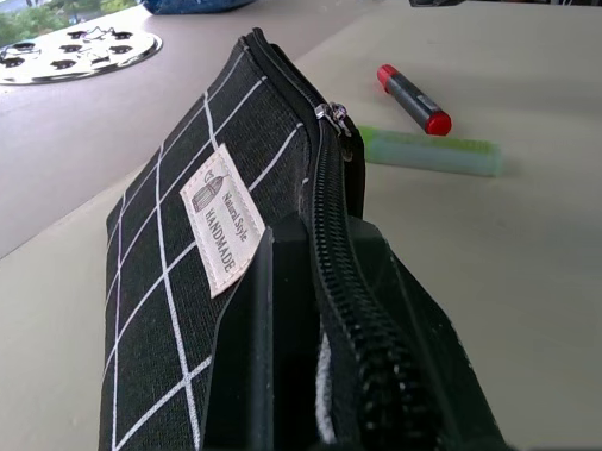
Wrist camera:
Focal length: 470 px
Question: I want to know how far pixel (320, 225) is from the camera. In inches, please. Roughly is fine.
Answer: Around 3 in.

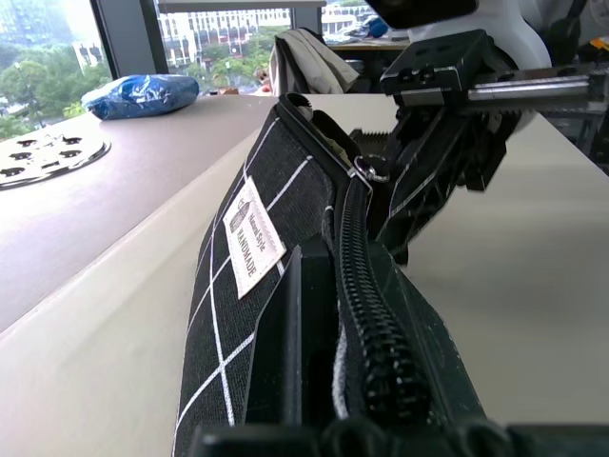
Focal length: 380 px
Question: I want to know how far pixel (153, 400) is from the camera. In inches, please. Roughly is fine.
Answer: Around 7 in.

